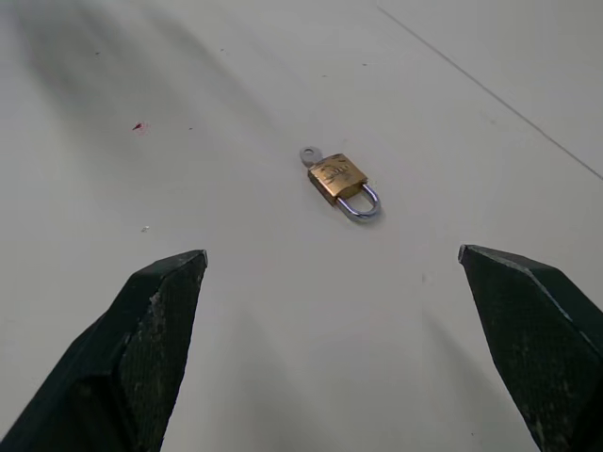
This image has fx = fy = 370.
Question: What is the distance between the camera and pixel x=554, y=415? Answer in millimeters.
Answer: 65 millimeters

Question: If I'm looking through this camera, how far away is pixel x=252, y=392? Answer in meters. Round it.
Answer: 0.11 meters

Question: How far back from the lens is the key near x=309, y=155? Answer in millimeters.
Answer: 212 millimeters

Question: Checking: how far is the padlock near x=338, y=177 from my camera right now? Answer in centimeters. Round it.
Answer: 19 centimeters

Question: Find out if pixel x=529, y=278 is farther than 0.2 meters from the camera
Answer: no

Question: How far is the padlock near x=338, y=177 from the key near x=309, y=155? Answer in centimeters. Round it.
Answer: 3 centimeters

